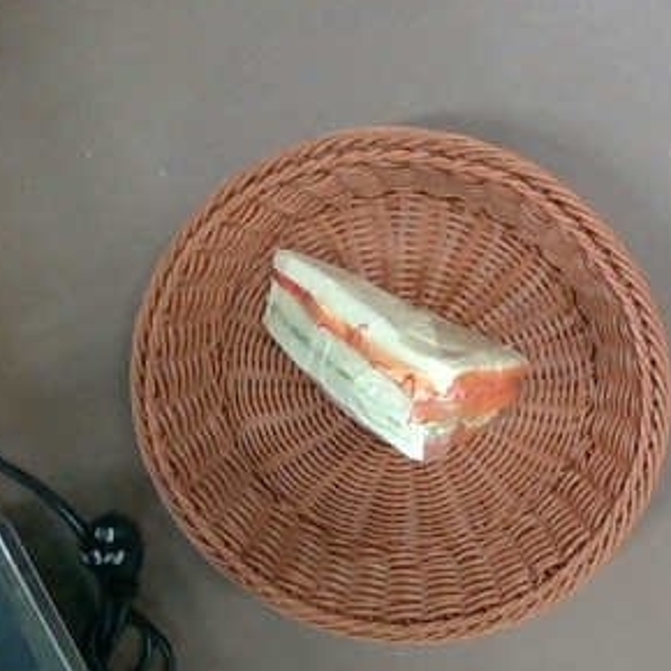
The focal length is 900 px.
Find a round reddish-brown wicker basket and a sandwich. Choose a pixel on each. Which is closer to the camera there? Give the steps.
Round reddish-brown wicker basket: at (223, 528), depth: about 50.7 cm
Sandwich: at (392, 362), depth: about 45.0 cm
Compare the depths: 45.0 < 50.7
Answer: sandwich
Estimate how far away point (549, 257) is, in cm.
48.7
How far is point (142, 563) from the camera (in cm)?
53.4
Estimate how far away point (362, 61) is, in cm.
49.3
